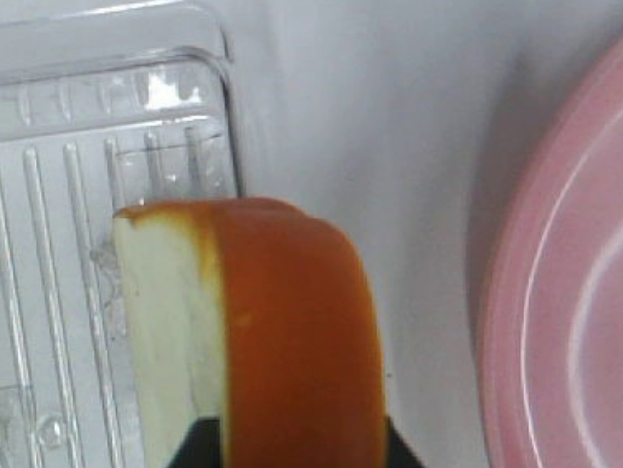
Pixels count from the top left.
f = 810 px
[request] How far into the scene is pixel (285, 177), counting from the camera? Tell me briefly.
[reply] From the viewpoint of this photo, pixel (285, 177) is 21.8 cm away.
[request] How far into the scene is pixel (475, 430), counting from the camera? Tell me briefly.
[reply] From the viewpoint of this photo, pixel (475, 430) is 21.9 cm away.
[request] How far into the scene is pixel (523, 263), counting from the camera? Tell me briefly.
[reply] From the viewpoint of this photo, pixel (523, 263) is 20.2 cm away.
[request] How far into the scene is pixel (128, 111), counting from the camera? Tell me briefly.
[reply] From the viewpoint of this photo, pixel (128, 111) is 21.7 cm away.
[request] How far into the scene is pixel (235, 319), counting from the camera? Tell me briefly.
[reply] From the viewpoint of this photo, pixel (235, 319) is 8.8 cm away.
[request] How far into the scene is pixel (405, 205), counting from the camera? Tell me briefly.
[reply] From the viewpoint of this photo, pixel (405, 205) is 21.8 cm away.
